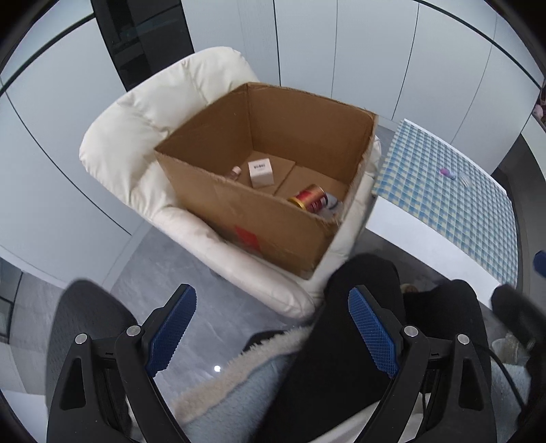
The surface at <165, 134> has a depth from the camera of 0.409 meters.
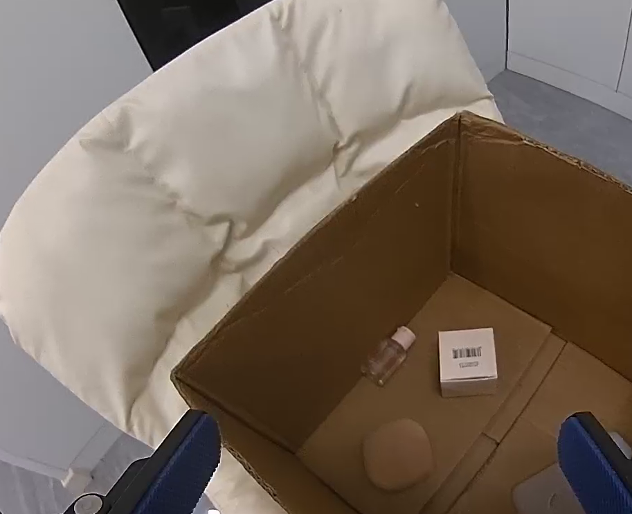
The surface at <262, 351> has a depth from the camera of 0.273 meters.
